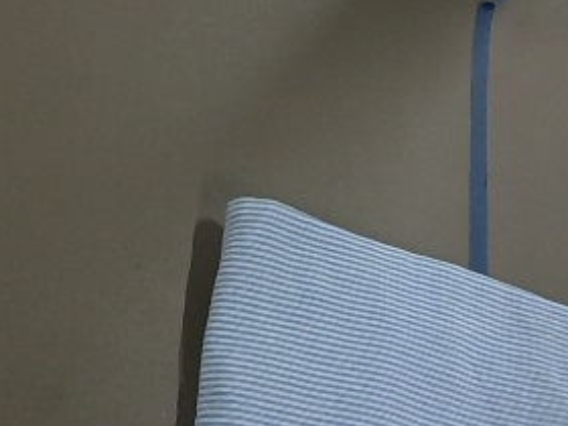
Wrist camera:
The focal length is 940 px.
Query: what is distance of the spot at column 416, row 126 to the camera
Use inches. Round it. Leave out the unit.
Result: 17
Query: Distance, the spot at column 329, row 177 to the spot at column 333, row 88? Use inches. Round it. Leave out the unit.
Result: 2
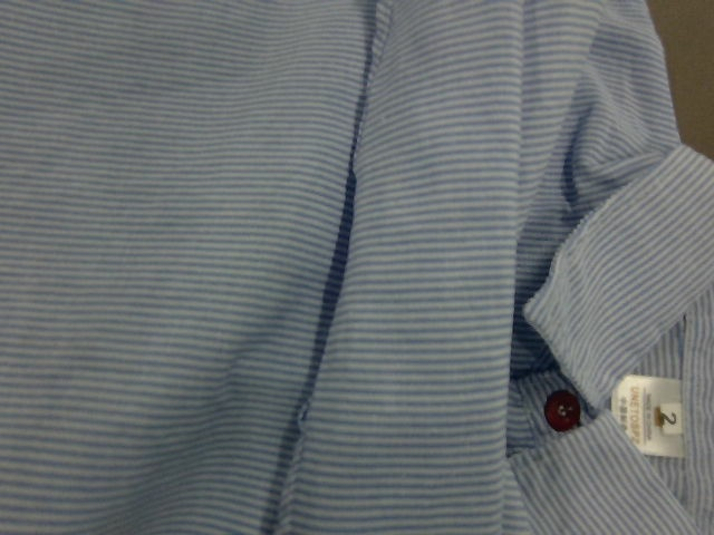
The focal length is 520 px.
Query: what is distance of the dark red button at column 562, row 410 to the camera
Use inches. Round it. Leave out the unit.
Result: 6
Query: Distance, the spot at column 617, row 469 to the dark red button at column 562, row 410? Use inches. Round it. Leave out the unit.
Result: 1
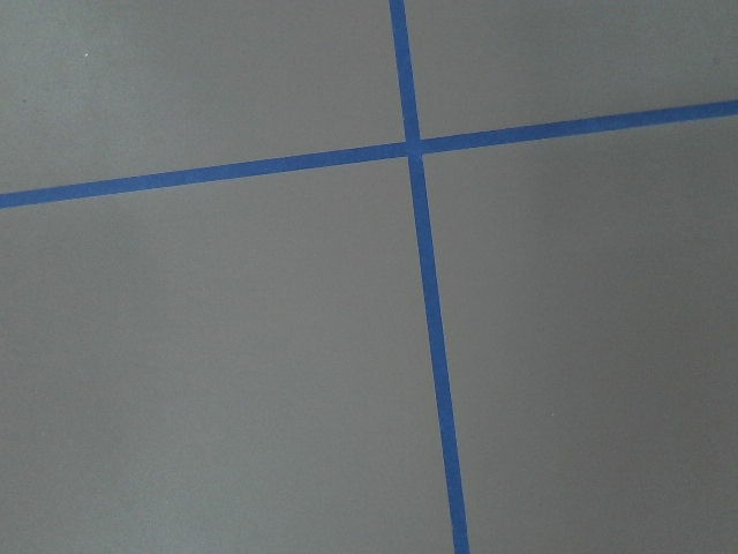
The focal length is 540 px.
Query: what is distance of the long strip at column 436, row 346 to the camera
Use inches. Round it. Leave out the unit.
Result: 14
Query: Distance, the long strip at column 436, row 346 to the cross strip at column 195, row 178? Use inches. Round it. Leave out the unit.
Result: 8
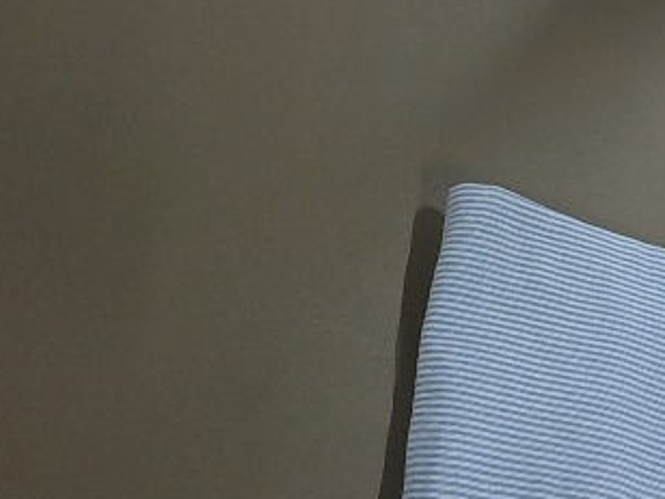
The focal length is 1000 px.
Query: what is distance of the spot at column 314, row 29 to the camera
Use inches. Round it. Leave out the unit.
Result: 15
Query: Distance, the spot at column 523, row 117 to the spot at column 491, row 476? Use inches. Round it. Leave out the unit.
Result: 6
